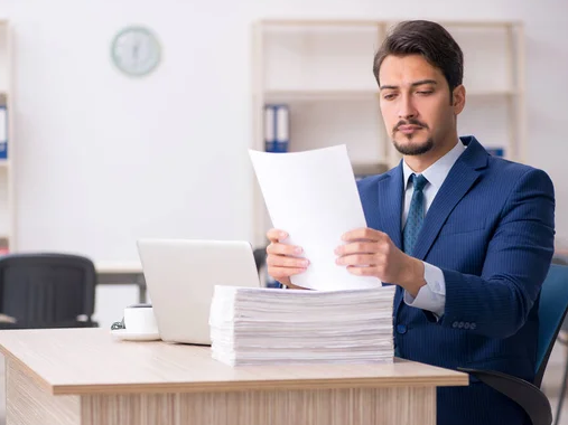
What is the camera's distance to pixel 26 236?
6598 mm

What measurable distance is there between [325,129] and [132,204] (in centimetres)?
136

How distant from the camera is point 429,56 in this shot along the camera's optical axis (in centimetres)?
199

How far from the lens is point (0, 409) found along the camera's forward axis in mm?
5348

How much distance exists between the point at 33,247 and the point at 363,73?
246 cm

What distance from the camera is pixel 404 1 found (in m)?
6.93

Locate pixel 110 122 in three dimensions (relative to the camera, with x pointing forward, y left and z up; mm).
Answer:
(6645, 1116, 580)

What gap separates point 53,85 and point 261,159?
204 inches

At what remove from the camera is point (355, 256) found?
1575 mm

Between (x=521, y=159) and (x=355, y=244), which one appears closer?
(x=355, y=244)

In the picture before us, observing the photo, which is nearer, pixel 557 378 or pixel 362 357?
pixel 362 357

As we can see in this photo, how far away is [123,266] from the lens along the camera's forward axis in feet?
16.8

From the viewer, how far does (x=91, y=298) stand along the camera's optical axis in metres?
4.57

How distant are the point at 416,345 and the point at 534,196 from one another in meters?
0.36

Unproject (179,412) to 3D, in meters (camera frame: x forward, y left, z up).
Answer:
(1.45, 0.15, -0.28)

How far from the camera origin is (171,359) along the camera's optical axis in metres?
1.71

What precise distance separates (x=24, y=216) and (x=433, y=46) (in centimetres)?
500

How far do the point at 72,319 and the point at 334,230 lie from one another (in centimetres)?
316

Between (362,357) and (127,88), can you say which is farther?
(127,88)

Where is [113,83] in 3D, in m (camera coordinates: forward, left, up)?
(6.64, 1.09, 0.83)

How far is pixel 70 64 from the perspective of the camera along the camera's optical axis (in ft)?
21.6
